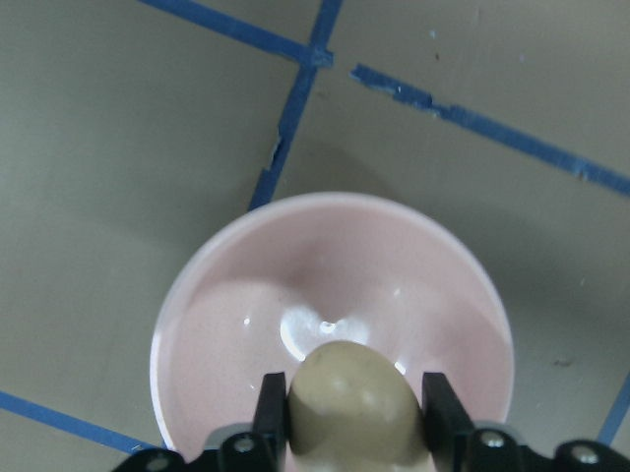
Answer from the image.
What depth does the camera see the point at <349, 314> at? 252 millimetres.
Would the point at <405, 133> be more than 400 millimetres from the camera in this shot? No.
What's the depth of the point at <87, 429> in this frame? 264 millimetres.
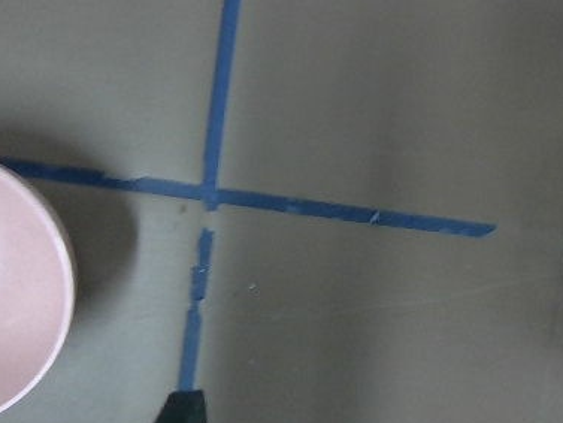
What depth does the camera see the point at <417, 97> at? 468 millimetres.
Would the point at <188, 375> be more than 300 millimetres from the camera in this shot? Yes.
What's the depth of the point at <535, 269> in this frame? 486 millimetres.
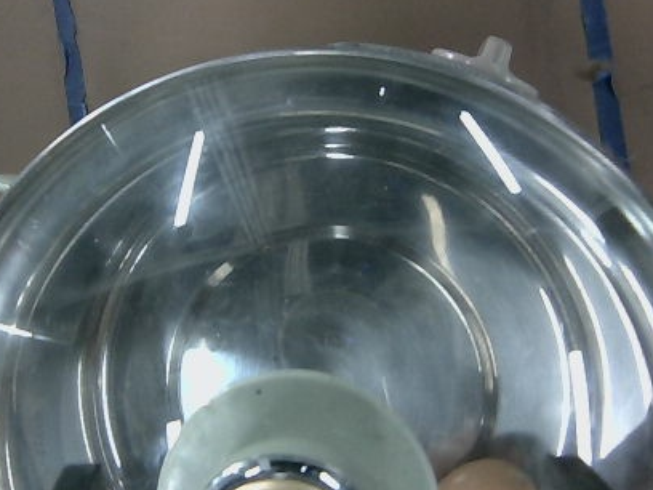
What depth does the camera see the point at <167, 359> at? 300 millimetres.
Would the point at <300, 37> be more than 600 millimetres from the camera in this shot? No.
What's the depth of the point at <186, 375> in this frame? 304 millimetres.
